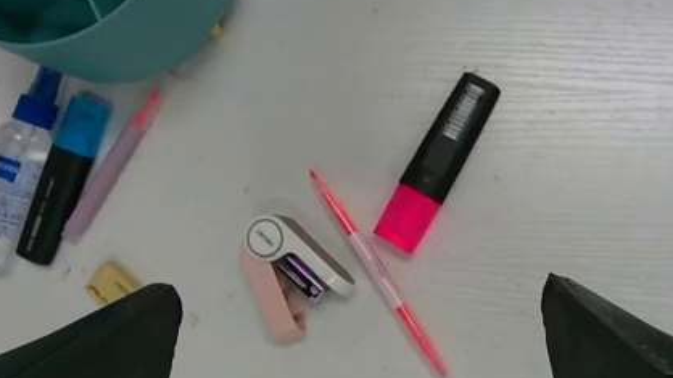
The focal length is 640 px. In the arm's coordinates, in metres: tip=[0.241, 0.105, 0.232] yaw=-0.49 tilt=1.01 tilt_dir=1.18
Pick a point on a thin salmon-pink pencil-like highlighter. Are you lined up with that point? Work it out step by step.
Thin salmon-pink pencil-like highlighter: pixel (363, 248)
Going straight down, the gripper lands at: (435, 294)
Gap right in the image ~ -0.040 m
Gap up in the image ~ 0.026 m
Image right, in the arm's axes = (cos(yaw), sin(yaw)) = (cos(-0.49), sin(-0.49)) = (0.882, -0.471)
Image up, in the arm's axes = (-sin(yaw), cos(yaw)) = (0.471, 0.882)
Move = gap right * image right + gap up * image up = -0.040 * (0.882, -0.471) + 0.026 * (0.471, 0.882) = (-0.023, 0.042) m
Target = tip + move = (0.241, 0.105) + (-0.023, 0.042) = (0.218, 0.147) m
Distance to move = sqrt((-0.023)**2 + 0.042**2) = 0.048 m
Lined up (within 0.02 m)? 0.048 >= 0.02, so no
